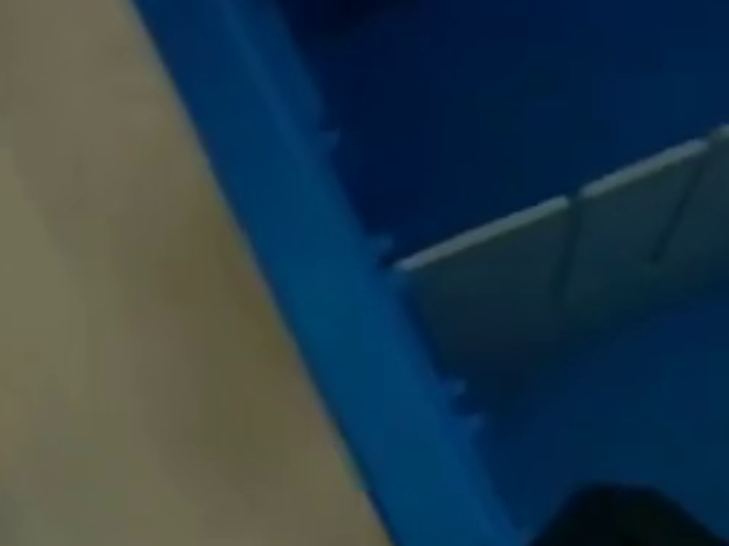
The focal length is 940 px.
**distance from camera to the surface at (309, 204)? Answer in a sentence.**
That's 180 mm.

**How far is the surface at (172, 65) from where the picture was taken? Tell me briefly.**
191 mm or so.

**In this picture, how far from the camera is the surface at (1, 396)? Tell me briefly.**
Depth: 375 mm.

**Give the depth of the surface at (530, 309) relative to the camera. Answer in a sentence.**
The surface at (530, 309) sits about 259 mm away.

**depth from camera for the surface at (544, 286)
Tell me briefly.**
Estimated at 240 mm.

